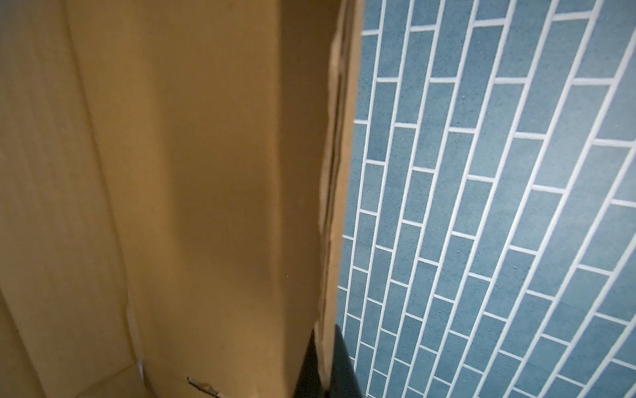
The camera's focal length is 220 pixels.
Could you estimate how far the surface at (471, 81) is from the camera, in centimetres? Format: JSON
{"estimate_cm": 32.1}

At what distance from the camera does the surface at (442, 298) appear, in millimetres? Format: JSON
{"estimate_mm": 429}

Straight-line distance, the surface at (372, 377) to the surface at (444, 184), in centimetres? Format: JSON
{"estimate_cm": 48.2}

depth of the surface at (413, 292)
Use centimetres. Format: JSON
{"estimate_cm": 45.0}

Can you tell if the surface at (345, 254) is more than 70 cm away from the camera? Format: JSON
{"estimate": false}

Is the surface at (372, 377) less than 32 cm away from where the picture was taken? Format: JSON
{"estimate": false}

